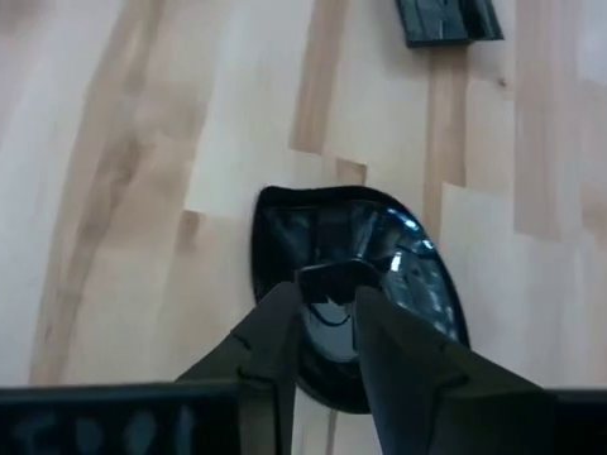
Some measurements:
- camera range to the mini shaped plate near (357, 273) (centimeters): 16.4
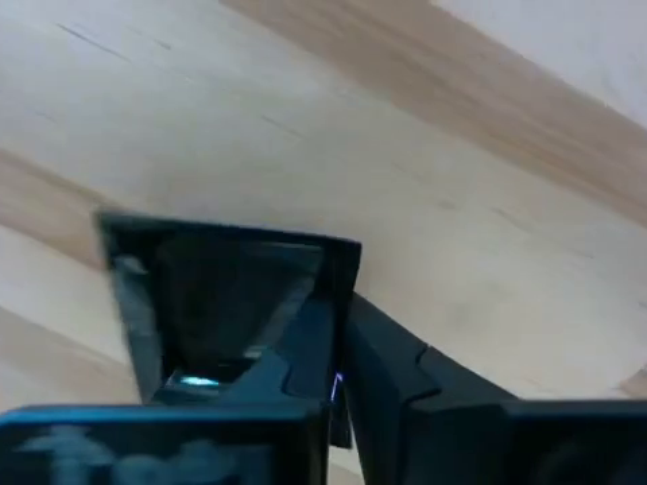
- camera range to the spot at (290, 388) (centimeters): 6.2
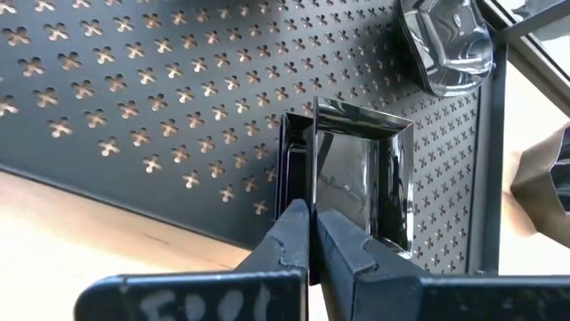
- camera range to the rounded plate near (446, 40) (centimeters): 17.4
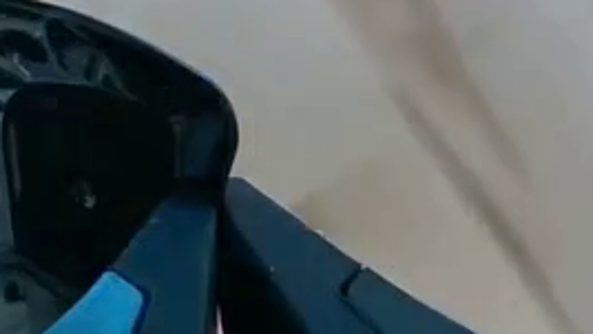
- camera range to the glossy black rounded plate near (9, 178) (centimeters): 11.9
